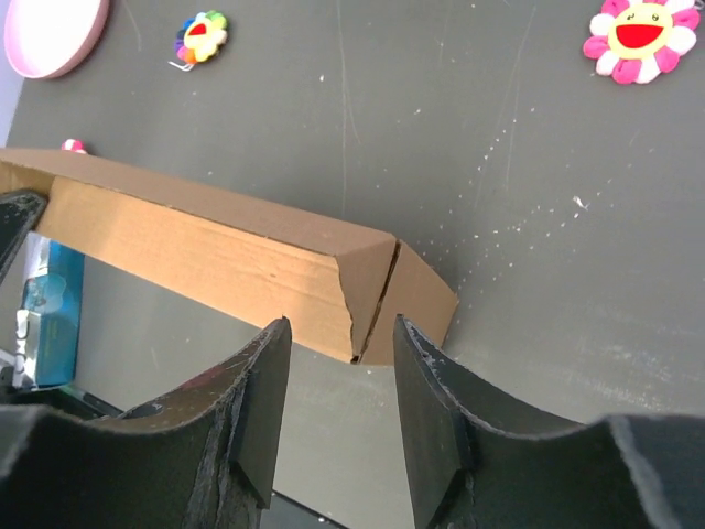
Find the depth of the box at [208, 252]. Report lengths in inches. Return JSON.
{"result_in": 8.5}
How far back from the lens is the spot at pixel [694, 149] (inches)? Return JSON.
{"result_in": 12.2}
So how far away from us is the spot at pixel [432, 97] in this picture (inches)? Return JSON.
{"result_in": 15.4}
how far is it the box at [208, 252] to the spot at pixel [158, 160]
Report lengths in inches. Return JSON.
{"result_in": 14.1}
The spot at pixel [540, 462] — depth (inches)? Return JSON.
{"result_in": 1.7}
how far away is the spot at pixel [158, 160] from the camera in this shot
Report lengths in inches. Return JSON.
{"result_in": 20.2}
